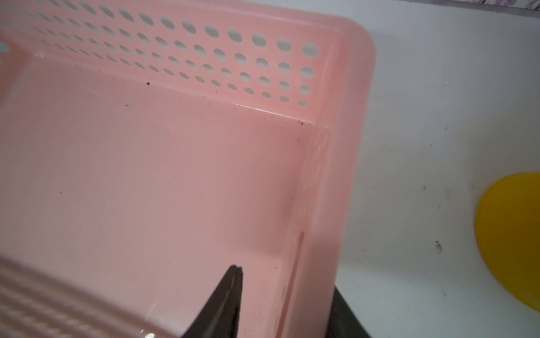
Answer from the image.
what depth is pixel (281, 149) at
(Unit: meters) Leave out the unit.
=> 0.162
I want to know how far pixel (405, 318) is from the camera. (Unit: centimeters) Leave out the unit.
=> 13.0
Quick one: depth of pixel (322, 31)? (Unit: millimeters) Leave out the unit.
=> 100
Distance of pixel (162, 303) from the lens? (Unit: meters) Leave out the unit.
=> 0.143
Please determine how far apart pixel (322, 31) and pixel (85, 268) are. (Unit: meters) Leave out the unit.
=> 0.234
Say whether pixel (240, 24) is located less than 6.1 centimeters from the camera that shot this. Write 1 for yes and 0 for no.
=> 0
